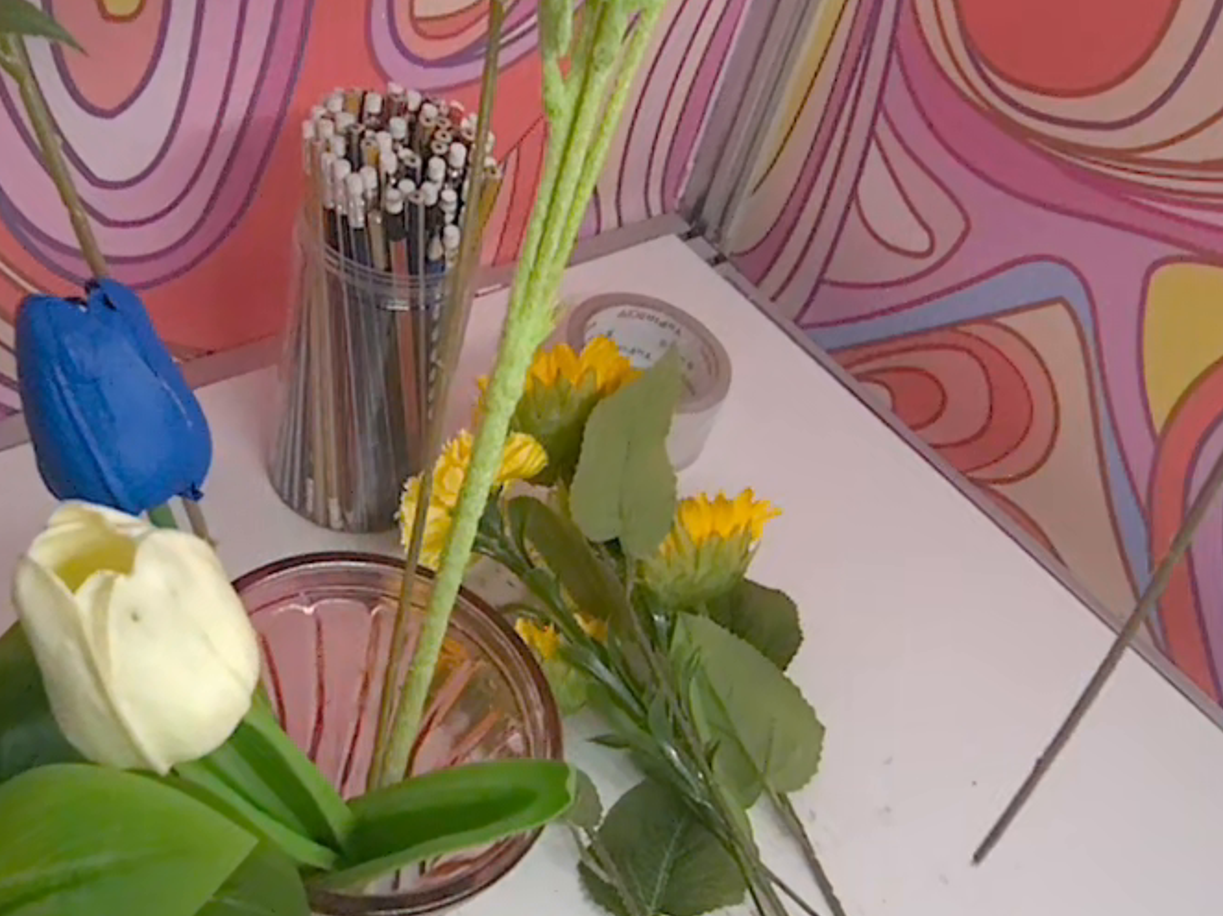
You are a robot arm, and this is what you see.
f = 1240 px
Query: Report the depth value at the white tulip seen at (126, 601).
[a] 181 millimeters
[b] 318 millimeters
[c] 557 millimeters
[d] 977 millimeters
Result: [a]
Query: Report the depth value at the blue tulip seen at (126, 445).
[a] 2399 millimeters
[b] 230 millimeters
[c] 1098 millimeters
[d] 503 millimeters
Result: [b]
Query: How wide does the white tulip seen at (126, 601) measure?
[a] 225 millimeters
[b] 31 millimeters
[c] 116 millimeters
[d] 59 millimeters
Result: [b]
